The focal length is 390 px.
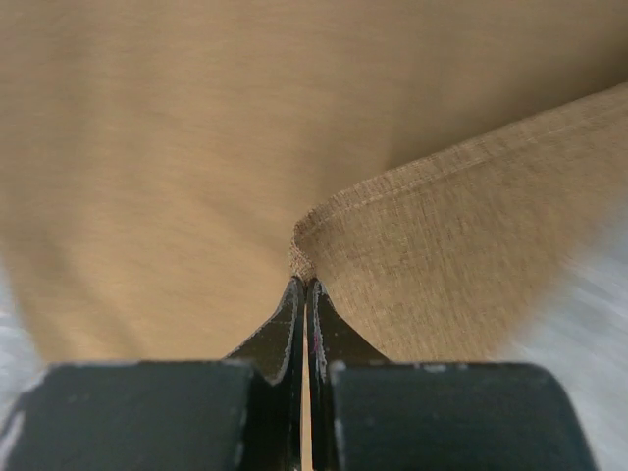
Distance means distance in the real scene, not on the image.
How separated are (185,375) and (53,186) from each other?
30.6cm

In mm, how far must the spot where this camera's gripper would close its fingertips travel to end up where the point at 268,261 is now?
93

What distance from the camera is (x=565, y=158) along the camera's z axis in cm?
17.5

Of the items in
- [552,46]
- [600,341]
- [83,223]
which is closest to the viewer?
[552,46]

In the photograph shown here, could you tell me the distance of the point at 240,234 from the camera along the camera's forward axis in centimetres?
24.0

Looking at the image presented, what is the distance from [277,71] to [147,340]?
21.1 cm

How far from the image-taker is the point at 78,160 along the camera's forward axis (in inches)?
10.41

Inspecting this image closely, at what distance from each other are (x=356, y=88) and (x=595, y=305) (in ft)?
0.531

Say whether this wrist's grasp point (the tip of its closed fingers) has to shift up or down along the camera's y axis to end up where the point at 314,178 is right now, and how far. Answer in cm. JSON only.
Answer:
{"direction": "up", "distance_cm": 5.4}

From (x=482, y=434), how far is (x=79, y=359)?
35.9cm

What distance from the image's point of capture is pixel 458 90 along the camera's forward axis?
18.5cm

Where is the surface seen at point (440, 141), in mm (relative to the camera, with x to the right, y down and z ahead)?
(64, -48, 193)

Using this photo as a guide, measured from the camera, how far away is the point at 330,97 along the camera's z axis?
0.669ft

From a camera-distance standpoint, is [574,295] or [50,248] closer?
[574,295]

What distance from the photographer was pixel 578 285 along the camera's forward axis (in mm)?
187

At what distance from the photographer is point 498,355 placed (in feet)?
0.673

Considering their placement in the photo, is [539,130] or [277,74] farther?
[277,74]

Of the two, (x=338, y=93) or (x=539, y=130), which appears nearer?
(x=539, y=130)

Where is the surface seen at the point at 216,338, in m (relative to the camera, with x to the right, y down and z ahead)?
(-0.066, 0.070, 0.265)

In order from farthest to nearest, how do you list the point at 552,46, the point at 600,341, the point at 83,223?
the point at 83,223
the point at 600,341
the point at 552,46

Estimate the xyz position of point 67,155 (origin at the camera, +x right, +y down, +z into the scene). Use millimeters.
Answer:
(-172, -57, 267)

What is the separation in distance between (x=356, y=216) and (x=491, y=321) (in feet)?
0.296

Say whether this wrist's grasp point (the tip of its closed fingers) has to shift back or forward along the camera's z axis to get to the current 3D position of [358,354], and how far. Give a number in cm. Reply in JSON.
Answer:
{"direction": "back", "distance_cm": 6.9}

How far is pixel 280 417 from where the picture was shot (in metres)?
0.053

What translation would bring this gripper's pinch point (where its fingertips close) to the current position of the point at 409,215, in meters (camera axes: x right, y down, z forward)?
(0.053, -0.032, 0.051)

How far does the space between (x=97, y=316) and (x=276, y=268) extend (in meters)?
0.161

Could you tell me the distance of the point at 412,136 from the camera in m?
0.196
